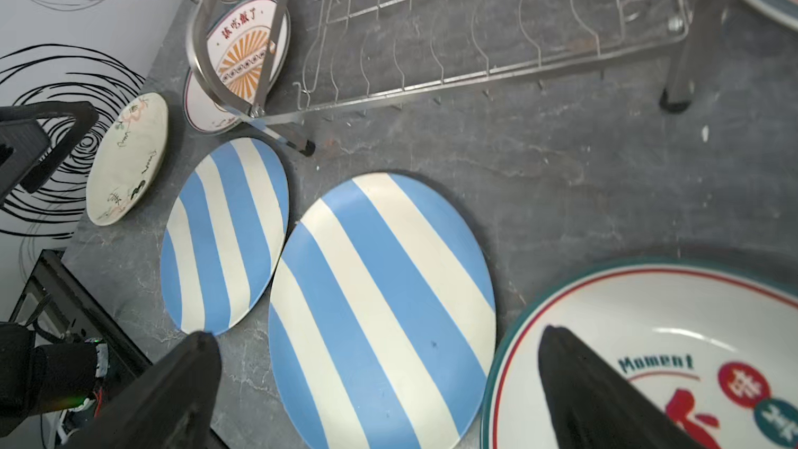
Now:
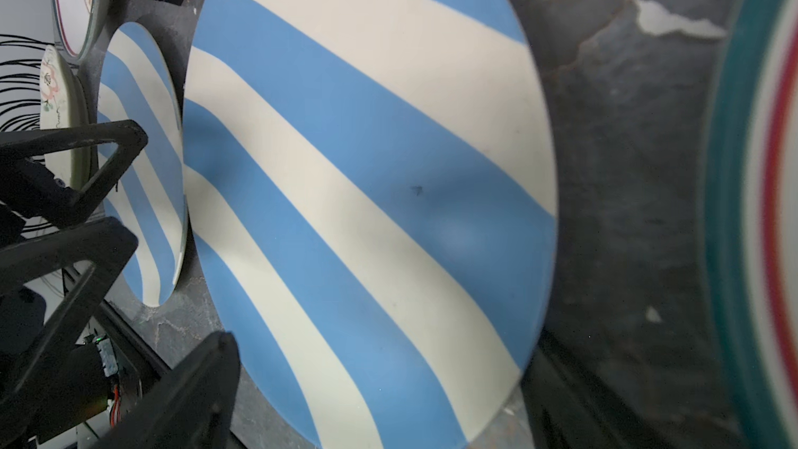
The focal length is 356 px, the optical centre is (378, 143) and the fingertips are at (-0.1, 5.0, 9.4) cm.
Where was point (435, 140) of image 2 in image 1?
[449, 328]
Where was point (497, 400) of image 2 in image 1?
out of view
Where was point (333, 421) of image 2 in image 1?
[341, 446]
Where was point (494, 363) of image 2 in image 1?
[451, 429]
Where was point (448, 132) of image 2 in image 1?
[457, 327]
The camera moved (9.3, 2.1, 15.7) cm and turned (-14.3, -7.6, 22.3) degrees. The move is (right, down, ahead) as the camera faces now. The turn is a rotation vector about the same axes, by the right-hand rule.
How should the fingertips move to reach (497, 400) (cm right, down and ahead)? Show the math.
In image 1: out of view, so can't triangulate
Estimated depth ~ 9.1 cm
Right of the camera ~ 3.1 cm
Down from the camera ~ 6.2 cm
Offset = (right, down, depth) - fingertips = (3.1, 6.2, 9.1) - (-0.1, 5.0, 9.4) = (3.2, 1.2, -0.3) cm
Between the fingers? maybe
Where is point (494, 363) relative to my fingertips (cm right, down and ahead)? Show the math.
In image 1: (451, 429)
Lens distortion: small, but non-square pixels can throw off triangulation
Estimated depth ~ 9.2 cm
Right of the camera ~ 3.0 cm
Down from the camera ~ 5.4 cm
Offset = (right, down, depth) - fingertips = (3.0, 5.4, 9.2) - (-0.1, 5.0, 9.4) = (3.1, 0.4, -0.2) cm
Between the fingers? maybe
